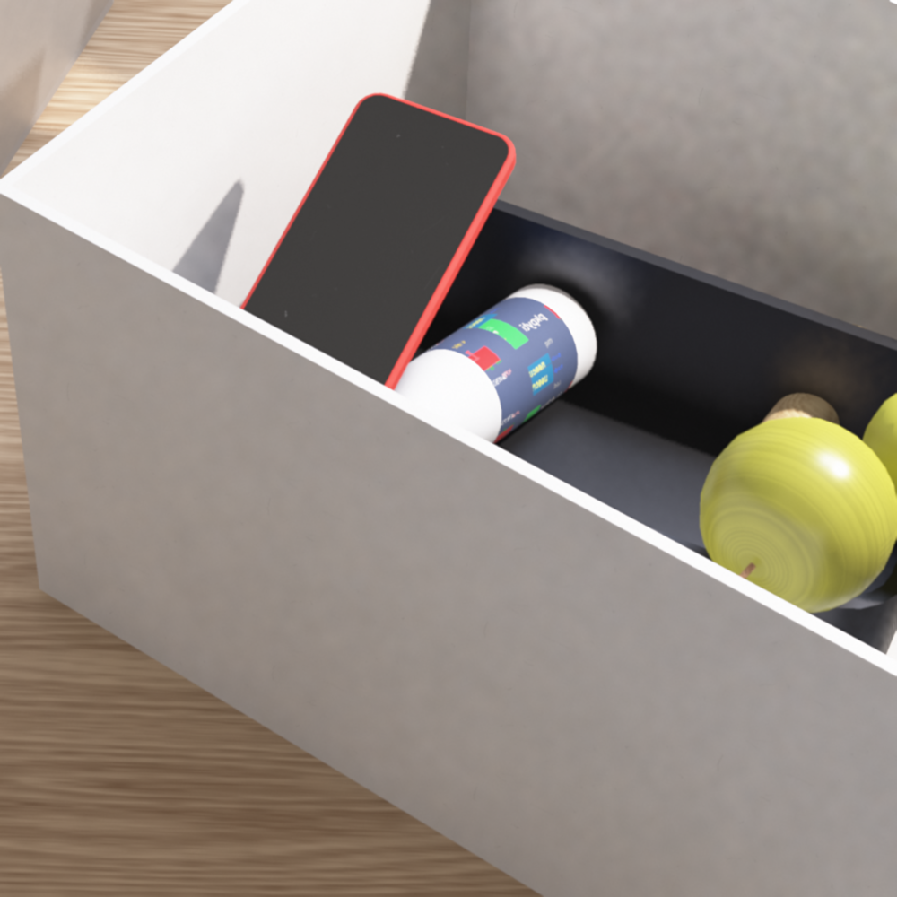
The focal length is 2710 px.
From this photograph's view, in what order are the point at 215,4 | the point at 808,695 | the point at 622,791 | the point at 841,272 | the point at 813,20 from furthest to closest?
the point at 215,4, the point at 841,272, the point at 813,20, the point at 622,791, the point at 808,695

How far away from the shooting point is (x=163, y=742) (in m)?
1.072

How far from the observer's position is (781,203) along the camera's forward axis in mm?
1158

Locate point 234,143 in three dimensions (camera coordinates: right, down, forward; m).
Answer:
(-0.086, -0.122, 1.084)

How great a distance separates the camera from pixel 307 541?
979mm

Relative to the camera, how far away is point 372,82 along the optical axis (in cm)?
115.7

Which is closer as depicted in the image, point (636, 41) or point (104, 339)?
point (104, 339)

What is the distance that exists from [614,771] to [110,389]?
0.763 ft

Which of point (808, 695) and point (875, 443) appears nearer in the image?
point (808, 695)

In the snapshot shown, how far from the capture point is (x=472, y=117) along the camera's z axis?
1244mm

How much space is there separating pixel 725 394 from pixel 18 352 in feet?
0.985

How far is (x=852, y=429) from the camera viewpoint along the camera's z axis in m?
1.119

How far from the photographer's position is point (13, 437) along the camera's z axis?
1.184 meters

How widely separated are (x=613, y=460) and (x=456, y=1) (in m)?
0.220

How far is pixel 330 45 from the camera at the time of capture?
111.2cm

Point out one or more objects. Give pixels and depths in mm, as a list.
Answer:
- phone (381, 234): 1038 mm

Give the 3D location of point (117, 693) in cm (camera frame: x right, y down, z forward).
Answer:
(-13.3, 9.9, 108.8)

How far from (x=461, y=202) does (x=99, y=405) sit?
0.160 metres
